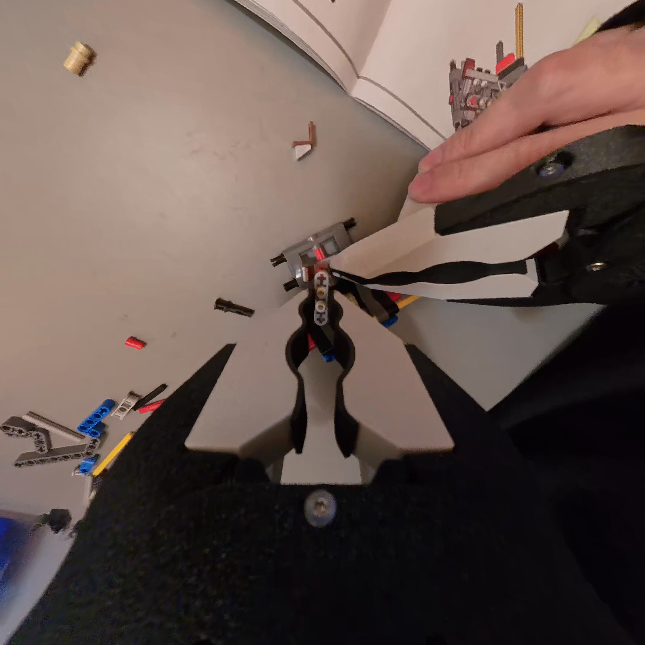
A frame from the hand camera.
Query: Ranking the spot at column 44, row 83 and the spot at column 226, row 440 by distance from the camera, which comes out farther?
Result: The spot at column 44, row 83 is more distant.
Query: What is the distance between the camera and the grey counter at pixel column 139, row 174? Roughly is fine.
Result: Its depth is about 14 centimetres.
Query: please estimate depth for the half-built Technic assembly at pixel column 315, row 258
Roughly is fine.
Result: Close to 16 centimetres.
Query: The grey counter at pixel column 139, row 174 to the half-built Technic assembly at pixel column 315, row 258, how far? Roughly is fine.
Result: Straight line: 10 centimetres.
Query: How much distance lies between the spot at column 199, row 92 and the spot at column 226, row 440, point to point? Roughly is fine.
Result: The distance is about 16 centimetres.
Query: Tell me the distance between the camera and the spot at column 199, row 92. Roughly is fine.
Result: Roughly 13 centimetres from the viewpoint.
